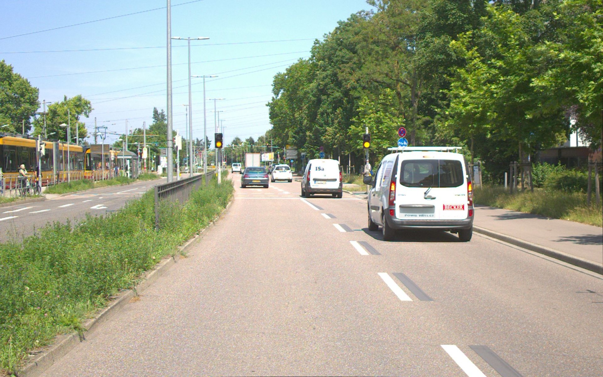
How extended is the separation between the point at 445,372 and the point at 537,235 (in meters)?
13.8

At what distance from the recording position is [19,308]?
836cm

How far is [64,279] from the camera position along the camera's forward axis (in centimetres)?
1141

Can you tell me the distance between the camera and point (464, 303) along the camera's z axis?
12.0m

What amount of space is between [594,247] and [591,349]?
965 cm

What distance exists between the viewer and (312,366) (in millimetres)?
8169

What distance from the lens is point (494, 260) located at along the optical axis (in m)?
17.4

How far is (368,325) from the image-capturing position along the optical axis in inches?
408

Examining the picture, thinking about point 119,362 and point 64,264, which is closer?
point 119,362

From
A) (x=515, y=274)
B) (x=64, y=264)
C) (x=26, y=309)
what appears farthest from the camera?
(x=515, y=274)

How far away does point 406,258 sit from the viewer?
57.4 feet

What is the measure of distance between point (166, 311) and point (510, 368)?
13.6 ft

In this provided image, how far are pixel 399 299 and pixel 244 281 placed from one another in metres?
2.43

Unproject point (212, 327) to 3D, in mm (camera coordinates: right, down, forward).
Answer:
(-820, 1338, 10185)

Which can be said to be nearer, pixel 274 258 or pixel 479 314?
pixel 479 314

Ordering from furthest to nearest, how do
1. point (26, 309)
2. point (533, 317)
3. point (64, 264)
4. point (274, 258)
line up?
point (274, 258), point (64, 264), point (533, 317), point (26, 309)

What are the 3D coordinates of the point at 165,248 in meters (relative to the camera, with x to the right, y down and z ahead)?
(-2.03, 0.96, 16.25)

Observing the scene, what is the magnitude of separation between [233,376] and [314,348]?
139 cm

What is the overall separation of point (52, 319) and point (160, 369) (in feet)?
3.05

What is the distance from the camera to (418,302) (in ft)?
39.4

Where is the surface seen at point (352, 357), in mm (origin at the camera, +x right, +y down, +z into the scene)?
(422, 1369, 8569)

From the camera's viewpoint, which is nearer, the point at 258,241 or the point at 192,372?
the point at 192,372

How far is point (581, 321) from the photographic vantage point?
10766mm
